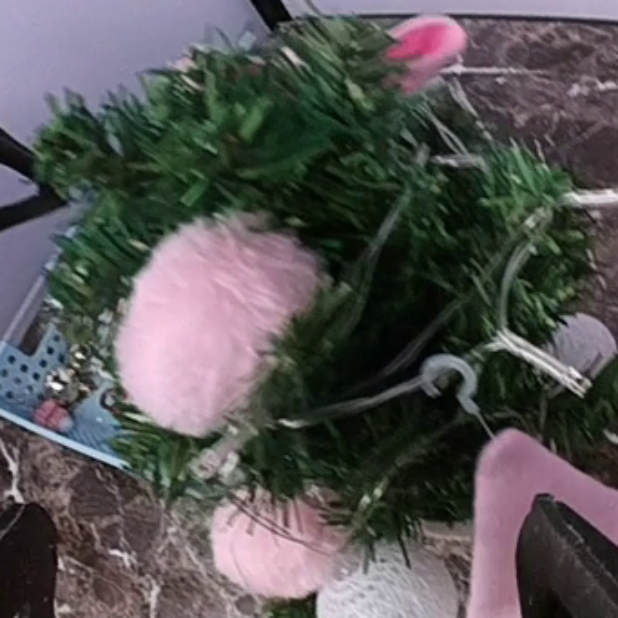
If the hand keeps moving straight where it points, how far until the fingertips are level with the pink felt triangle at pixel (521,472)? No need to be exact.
about 42 mm

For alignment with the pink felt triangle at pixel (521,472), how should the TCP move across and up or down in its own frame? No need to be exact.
61 mm right, 31 mm down

